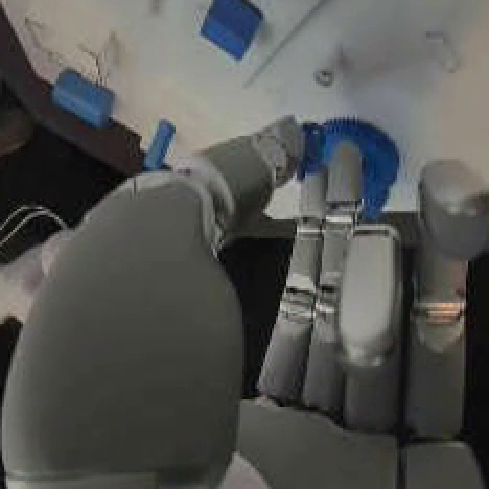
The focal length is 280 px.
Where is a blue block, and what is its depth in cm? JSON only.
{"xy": [233, 21], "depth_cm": 10.4}
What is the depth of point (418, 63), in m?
0.10
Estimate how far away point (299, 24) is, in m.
0.11
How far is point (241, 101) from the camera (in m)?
0.19
